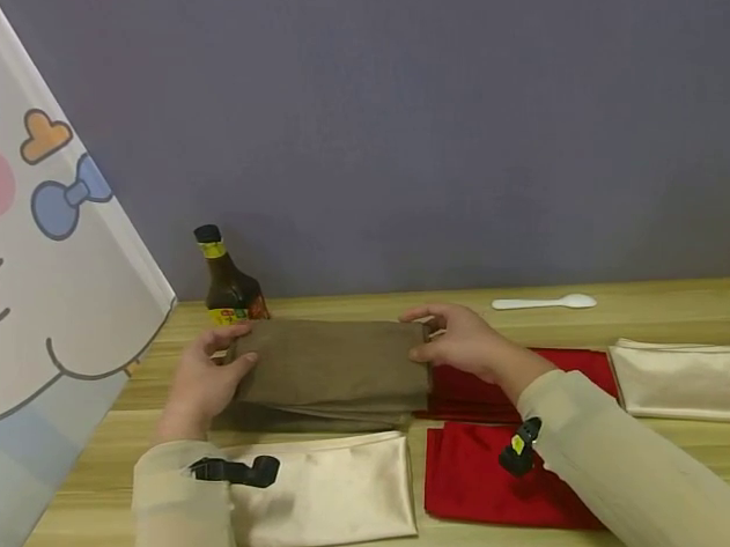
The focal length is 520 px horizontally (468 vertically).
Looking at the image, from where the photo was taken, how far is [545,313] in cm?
75.1

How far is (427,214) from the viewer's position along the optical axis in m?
0.851

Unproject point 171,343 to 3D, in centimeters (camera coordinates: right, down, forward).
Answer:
(-29.6, 11.9, 83.9)

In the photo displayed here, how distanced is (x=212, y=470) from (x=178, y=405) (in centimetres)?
8.2

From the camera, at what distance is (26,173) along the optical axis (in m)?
0.611

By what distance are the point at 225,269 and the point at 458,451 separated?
0.414m

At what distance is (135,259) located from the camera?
808 mm

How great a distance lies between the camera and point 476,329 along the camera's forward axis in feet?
1.864

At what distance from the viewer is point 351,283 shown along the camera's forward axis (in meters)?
0.897

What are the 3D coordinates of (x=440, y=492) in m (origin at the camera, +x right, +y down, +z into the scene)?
(0.082, 0.259, 0.559)

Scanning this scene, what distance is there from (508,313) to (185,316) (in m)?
0.520

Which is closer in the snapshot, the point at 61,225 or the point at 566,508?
the point at 566,508

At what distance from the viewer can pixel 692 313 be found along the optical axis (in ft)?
2.349

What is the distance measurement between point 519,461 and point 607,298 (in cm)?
38.7

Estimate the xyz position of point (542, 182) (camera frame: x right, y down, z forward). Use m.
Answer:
(0.290, -0.166, 0.824)

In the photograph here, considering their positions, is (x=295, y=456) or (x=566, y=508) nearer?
(x=566, y=508)

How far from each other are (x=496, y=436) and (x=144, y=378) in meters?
0.500

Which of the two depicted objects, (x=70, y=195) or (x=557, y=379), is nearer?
(x=557, y=379)

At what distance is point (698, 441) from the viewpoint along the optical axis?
54.3cm

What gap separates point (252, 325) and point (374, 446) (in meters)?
0.229

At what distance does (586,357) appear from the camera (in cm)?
65.9
